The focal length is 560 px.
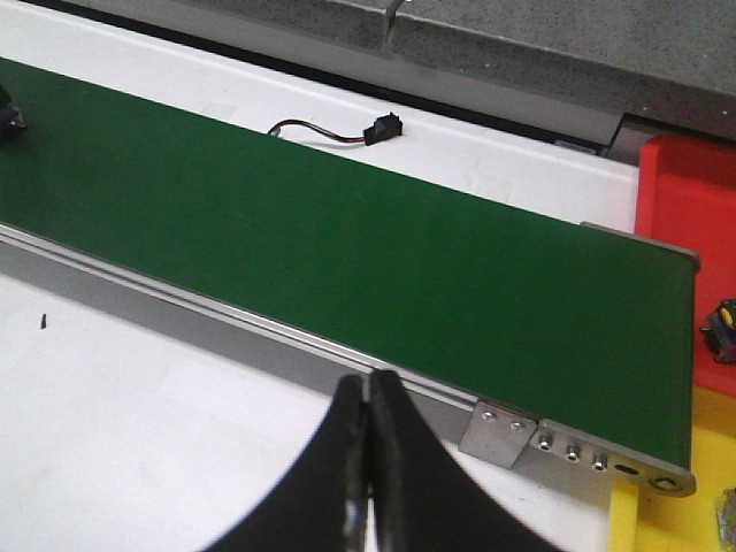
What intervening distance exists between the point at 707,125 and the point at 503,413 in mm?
330

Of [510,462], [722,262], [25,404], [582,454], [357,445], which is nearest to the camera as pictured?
[357,445]

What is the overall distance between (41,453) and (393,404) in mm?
336

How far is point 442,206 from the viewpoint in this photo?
1.295ft

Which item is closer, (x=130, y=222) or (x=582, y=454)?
(x=582, y=454)

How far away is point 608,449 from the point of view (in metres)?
0.291

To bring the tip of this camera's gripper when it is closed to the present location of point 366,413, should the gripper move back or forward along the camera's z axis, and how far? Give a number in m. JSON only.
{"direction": "back", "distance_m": 0.022}

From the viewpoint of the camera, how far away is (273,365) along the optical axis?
0.392 metres

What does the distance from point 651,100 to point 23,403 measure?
1.713 ft

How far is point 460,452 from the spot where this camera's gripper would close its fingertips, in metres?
0.265

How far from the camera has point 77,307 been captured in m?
0.417

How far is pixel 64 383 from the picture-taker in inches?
14.88

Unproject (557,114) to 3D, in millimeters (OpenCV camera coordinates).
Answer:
(182, -140, 537)

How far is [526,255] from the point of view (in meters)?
0.371

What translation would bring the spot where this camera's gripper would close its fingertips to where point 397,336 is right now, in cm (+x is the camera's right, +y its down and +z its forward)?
(1.6, 1.1, 21.3)

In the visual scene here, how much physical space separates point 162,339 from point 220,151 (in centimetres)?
14.3

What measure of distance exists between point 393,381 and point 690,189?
50.5 cm

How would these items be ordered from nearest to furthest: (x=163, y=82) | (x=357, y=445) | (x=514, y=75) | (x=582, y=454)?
(x=357, y=445) < (x=582, y=454) < (x=514, y=75) < (x=163, y=82)

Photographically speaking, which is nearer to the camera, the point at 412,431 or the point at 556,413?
the point at 412,431

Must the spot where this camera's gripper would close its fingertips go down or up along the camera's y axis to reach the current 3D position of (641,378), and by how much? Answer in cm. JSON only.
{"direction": "down", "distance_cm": 3.3}

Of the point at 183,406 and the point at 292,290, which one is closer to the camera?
the point at 292,290

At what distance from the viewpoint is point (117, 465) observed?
34.6 centimetres

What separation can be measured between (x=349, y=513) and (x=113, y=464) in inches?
12.97

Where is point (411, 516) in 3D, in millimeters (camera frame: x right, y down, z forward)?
(5, 30, 67)

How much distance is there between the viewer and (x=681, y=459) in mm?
290

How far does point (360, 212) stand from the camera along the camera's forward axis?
0.389 meters

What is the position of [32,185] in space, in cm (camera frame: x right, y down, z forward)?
(-22.9, -5.3, 39.5)
